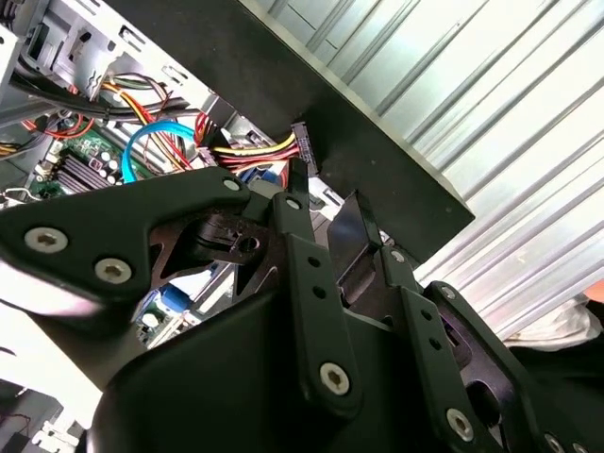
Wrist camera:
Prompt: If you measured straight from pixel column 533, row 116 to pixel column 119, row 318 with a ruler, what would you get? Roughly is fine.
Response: They're about 36 cm apart.

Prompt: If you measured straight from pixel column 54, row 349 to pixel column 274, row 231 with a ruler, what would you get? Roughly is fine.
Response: They're about 6 cm apart.

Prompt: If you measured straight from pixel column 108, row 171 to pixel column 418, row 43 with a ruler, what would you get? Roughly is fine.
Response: They're about 30 cm apart.

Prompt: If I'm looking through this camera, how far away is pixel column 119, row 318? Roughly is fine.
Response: Around 7 cm.

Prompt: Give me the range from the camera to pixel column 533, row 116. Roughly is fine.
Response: About 32 cm.

